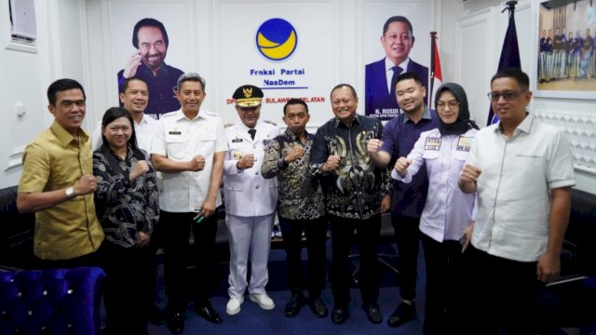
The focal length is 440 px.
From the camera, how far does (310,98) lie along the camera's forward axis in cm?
535

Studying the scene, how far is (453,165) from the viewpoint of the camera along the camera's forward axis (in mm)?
2479

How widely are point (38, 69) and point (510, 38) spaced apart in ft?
13.4

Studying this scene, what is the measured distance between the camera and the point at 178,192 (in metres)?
2.94

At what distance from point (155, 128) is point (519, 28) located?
3.36 metres

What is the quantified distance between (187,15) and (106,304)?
357 centimetres

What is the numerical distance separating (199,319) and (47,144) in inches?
67.6

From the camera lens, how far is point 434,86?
510 centimetres

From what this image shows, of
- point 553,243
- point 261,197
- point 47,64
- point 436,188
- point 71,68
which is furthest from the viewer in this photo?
point 71,68

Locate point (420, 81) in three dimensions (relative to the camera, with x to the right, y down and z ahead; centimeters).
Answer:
(77, -54, 274)

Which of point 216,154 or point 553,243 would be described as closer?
point 553,243

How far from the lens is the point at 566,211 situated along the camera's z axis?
1886 millimetres

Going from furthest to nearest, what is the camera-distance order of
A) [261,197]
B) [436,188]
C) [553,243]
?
[261,197] > [436,188] > [553,243]

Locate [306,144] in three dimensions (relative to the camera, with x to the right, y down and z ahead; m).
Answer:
(0.06, -0.16, 3.02)

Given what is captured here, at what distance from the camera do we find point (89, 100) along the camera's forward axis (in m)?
5.04

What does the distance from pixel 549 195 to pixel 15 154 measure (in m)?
3.59

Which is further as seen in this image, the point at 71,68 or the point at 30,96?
the point at 71,68

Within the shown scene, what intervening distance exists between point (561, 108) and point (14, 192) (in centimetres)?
411

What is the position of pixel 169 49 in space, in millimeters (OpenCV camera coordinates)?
(-1498, -1368, 5082)

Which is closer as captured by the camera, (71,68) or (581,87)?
(581,87)

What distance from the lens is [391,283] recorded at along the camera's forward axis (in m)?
3.77

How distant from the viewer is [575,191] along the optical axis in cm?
307

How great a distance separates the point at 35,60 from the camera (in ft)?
12.1
